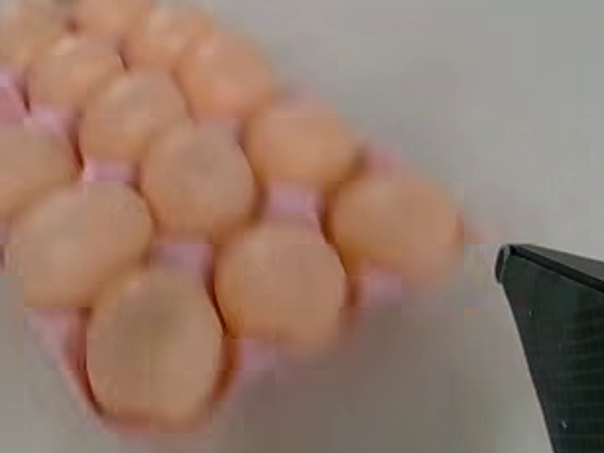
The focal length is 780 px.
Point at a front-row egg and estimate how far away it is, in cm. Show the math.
Location: (154, 331)
Opposite edges: (155, 266), (155, 422)
Apparent size = 422 − 266 = 156 px
True size ≈ 4.4 cm
Depth = focal length × true size / apparent size = 780 × 4.4 / 156 = 22.0 cm
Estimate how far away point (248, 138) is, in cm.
28.9
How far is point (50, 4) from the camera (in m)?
0.451
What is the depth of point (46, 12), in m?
0.360
